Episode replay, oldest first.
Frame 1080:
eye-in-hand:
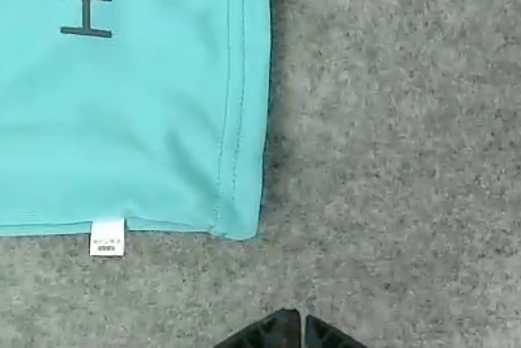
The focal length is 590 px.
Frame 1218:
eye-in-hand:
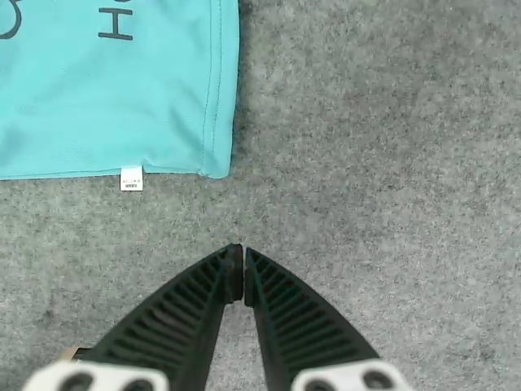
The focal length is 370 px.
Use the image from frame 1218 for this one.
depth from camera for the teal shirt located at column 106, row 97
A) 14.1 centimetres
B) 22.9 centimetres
B)
